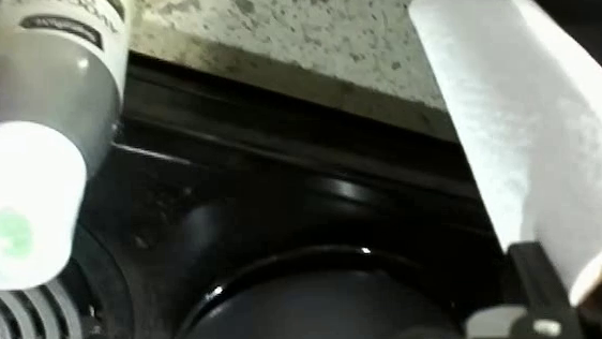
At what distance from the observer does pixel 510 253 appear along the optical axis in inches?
6.33

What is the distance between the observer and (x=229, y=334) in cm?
41.6

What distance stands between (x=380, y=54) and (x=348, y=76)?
0.074 ft

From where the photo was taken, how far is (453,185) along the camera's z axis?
457mm

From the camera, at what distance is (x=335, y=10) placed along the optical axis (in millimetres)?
436

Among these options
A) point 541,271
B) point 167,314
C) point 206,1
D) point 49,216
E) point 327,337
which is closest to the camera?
point 541,271

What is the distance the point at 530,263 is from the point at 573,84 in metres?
0.066

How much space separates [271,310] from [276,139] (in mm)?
90

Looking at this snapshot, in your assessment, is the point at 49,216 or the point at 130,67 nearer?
the point at 49,216

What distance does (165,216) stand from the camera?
1.413ft

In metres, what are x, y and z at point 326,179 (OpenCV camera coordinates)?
(0.014, 0.006, 0.430)

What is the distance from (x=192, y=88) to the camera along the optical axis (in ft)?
1.422

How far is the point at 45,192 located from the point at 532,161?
14.6cm

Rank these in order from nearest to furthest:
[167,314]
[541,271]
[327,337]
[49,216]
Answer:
[541,271] < [49,216] < [327,337] < [167,314]

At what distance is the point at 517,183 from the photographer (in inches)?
7.24

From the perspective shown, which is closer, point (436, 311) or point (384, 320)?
point (384, 320)

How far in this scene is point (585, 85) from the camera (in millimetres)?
196

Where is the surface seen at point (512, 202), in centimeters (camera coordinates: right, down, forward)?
(5.0, 0.8, 18.3)

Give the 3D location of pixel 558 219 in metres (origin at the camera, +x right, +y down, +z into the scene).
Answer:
(0.055, 0.010, 0.161)

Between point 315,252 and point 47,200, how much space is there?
226 mm

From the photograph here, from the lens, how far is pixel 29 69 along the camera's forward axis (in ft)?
0.931

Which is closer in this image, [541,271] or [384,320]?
[541,271]
